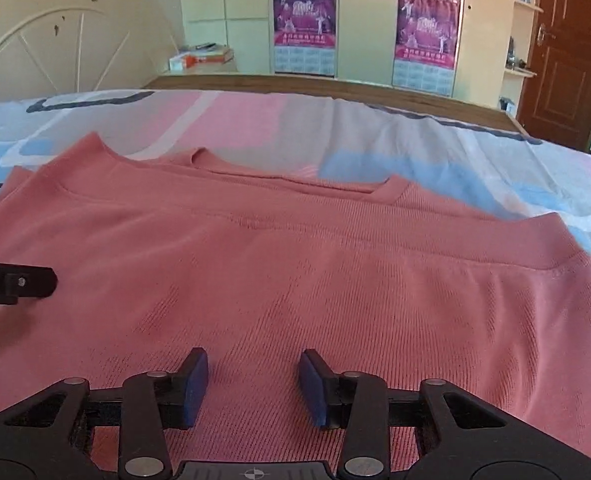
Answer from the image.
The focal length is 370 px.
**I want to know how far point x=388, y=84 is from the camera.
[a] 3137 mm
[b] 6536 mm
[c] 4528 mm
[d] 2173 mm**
d

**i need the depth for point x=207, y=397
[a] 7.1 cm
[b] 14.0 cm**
b

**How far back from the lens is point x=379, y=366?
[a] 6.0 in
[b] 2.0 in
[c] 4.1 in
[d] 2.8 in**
a

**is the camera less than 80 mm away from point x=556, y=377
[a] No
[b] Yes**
a

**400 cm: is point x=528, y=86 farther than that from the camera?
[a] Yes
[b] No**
b

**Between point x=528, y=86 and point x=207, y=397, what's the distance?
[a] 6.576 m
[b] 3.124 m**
b

